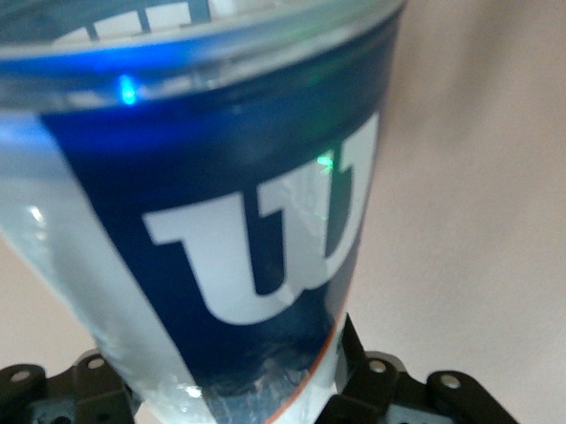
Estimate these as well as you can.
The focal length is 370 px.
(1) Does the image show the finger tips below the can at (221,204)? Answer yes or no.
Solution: yes
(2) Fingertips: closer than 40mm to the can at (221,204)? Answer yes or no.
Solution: no
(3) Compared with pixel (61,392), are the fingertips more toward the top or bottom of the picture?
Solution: top
